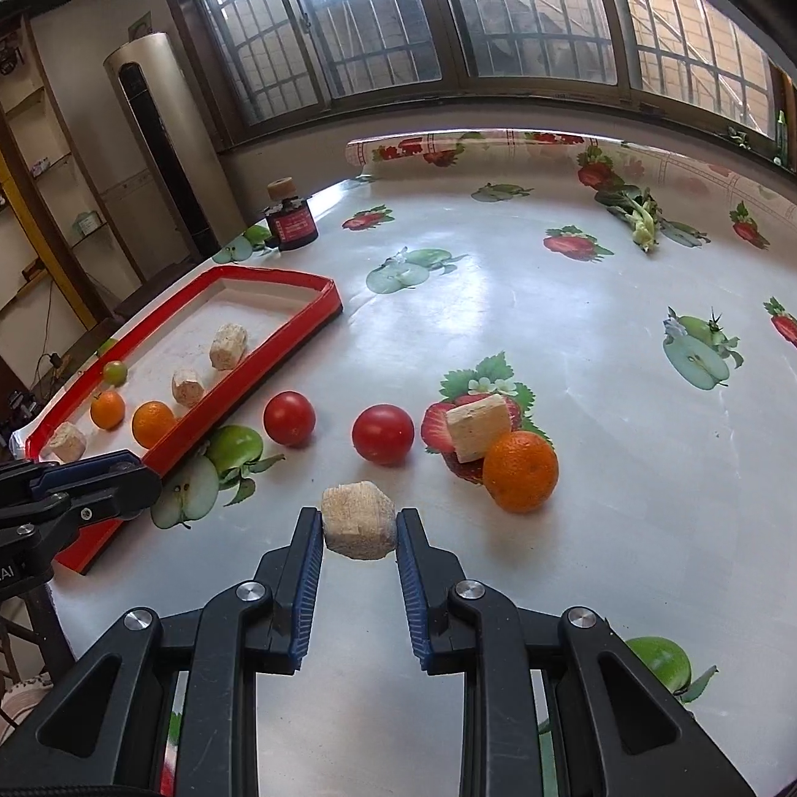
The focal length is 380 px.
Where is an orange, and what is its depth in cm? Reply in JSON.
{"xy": [522, 460], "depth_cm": 15.0}
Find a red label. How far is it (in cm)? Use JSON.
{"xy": [293, 225], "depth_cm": 42.4}
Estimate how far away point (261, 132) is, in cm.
157.8
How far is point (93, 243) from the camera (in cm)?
150.7
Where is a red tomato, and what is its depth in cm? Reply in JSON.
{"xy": [382, 430], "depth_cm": 18.9}
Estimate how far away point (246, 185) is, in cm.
179.3
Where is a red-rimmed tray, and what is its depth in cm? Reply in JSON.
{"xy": [320, 308], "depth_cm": 28.5}
